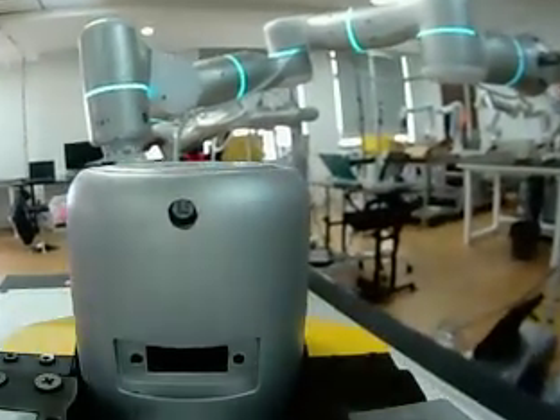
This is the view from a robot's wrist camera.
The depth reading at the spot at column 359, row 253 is 2.9 metres.
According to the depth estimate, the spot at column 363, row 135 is 4.6 metres from the camera.
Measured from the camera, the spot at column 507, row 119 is 3.4 metres away.
